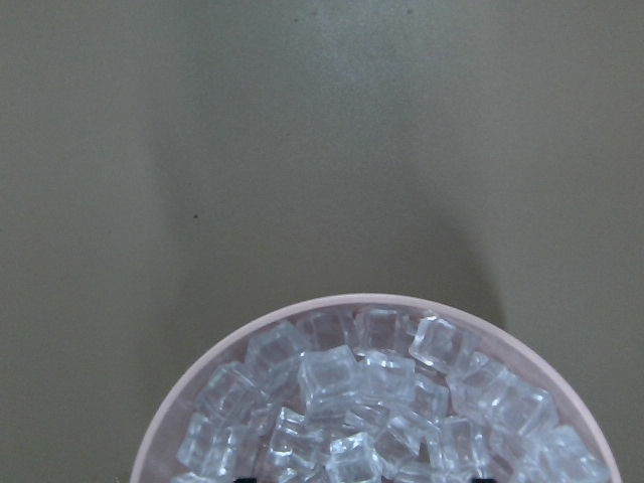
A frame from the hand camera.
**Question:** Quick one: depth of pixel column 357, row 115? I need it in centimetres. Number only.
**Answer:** 27.4

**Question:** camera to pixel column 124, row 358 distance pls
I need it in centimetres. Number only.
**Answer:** 28.9

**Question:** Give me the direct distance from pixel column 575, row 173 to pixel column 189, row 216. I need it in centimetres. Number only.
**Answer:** 22.9

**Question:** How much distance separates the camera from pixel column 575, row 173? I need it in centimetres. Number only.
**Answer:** 26.9

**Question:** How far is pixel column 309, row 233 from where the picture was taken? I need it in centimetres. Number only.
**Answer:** 27.9

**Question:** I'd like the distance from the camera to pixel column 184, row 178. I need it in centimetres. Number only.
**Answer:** 28.1

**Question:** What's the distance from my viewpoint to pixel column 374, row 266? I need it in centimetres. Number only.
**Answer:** 27.8

